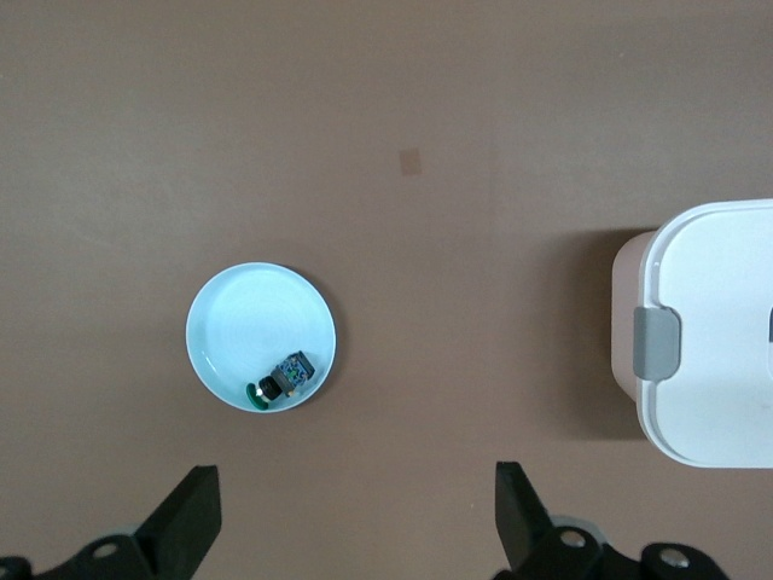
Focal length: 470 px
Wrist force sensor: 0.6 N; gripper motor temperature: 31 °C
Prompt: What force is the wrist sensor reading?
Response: 0.6 N

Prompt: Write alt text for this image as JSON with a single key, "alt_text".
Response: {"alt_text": "Overhead view of a pale plate holding a small dark object, with a white lidded container to the right and black gripper fingers at the bottom."}

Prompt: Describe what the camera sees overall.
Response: The view looks down on a plain brownish surface with a pale plate on it, and a small dark object with a green end rests on the plate. A white lidded container with a grey latch is partly in view at the right. Two black gripper fingers reach in from the bottom edge.

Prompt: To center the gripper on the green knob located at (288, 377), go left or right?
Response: Left

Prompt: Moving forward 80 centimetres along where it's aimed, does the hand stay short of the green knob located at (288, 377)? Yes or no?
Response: No

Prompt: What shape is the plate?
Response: Round

